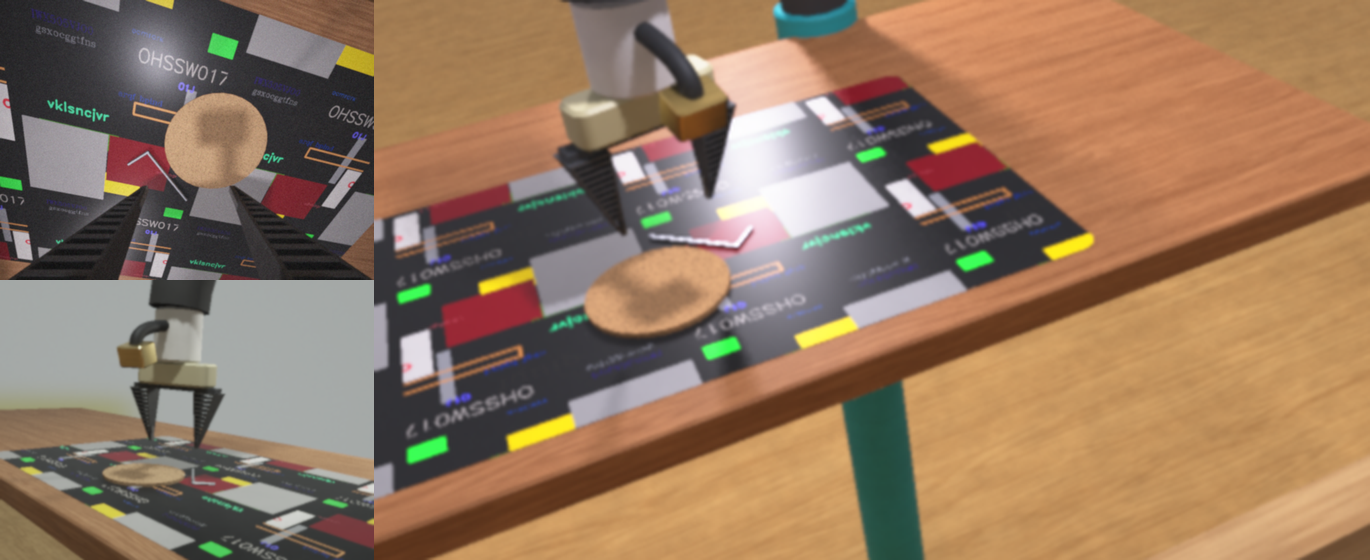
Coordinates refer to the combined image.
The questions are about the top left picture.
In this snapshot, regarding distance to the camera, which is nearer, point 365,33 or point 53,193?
point 365,33

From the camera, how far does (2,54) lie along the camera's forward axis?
11.4 centimetres

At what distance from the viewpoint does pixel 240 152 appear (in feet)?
0.47

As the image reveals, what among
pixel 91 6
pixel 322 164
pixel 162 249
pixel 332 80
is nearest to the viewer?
pixel 91 6

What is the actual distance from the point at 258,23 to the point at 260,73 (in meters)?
0.04

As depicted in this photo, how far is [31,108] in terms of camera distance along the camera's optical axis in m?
0.13

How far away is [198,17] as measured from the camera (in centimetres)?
10.9

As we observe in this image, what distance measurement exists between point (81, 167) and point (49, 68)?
96mm

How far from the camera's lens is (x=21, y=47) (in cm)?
11.3

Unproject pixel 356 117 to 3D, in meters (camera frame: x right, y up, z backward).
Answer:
(0.166, 0.023, -0.137)

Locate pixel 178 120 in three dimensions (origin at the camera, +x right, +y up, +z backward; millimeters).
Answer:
(-8, 18, -131)

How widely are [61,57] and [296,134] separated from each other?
0.740 ft

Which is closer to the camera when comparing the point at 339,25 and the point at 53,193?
the point at 339,25

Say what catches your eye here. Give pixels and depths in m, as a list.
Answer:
- hex key (160, 168): 0.149 m
- coaster (215, 140): 0.139 m

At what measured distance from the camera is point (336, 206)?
175 mm

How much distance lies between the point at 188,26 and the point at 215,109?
0.226ft

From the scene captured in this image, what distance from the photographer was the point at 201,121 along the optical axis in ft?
0.43

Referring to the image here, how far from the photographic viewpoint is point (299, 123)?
0.454ft
